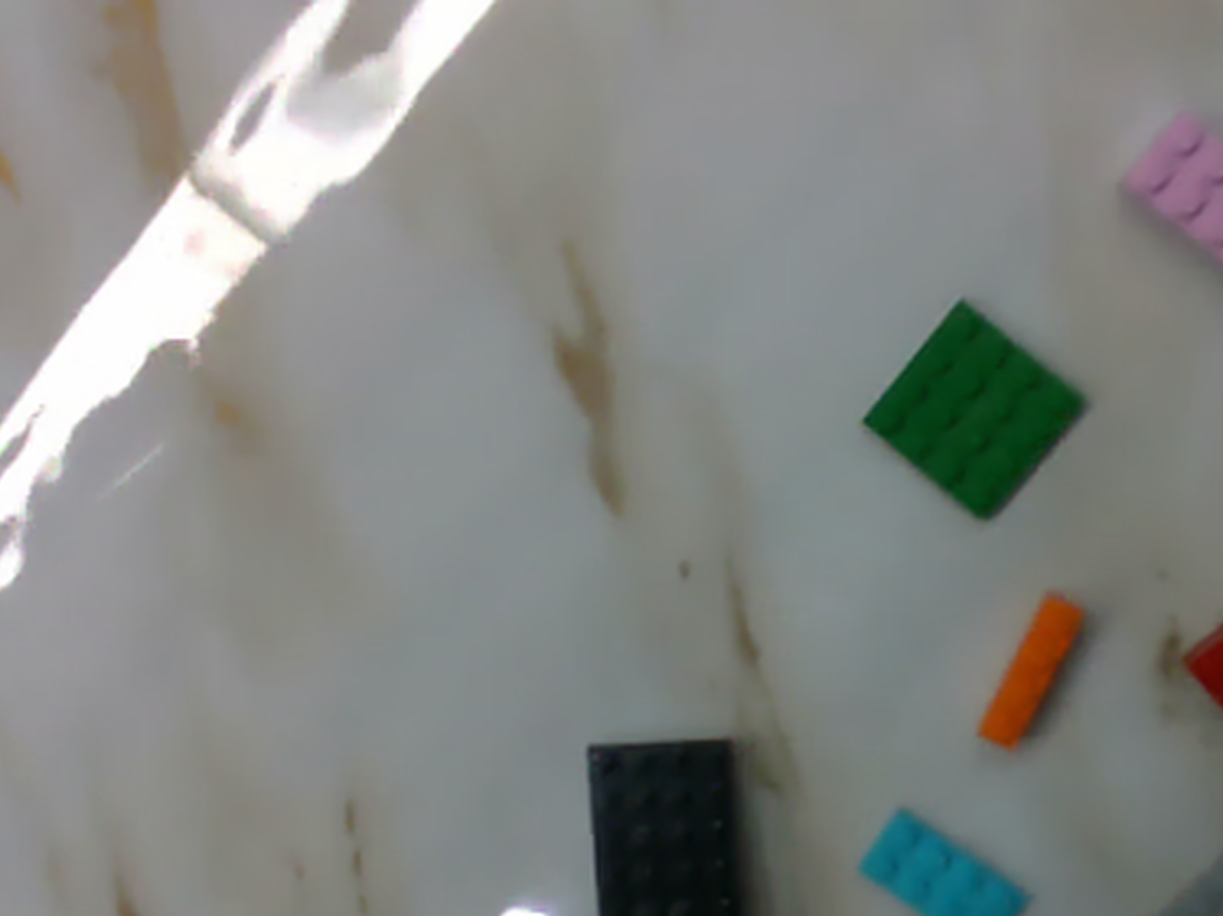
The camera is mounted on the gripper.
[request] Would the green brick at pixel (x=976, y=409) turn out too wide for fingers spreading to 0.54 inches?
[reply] Yes.
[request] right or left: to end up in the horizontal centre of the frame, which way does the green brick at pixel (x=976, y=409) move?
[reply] Left.
